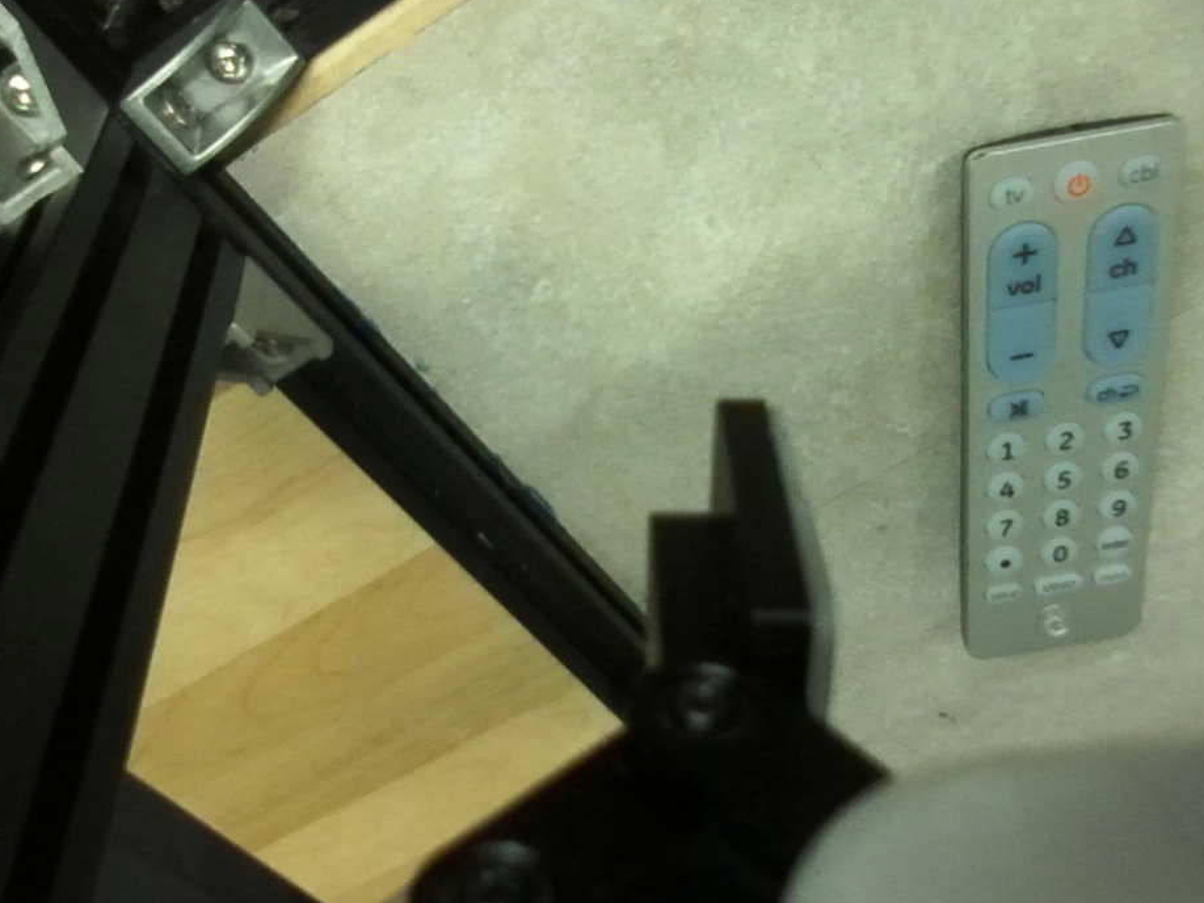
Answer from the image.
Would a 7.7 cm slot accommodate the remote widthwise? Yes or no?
Yes.

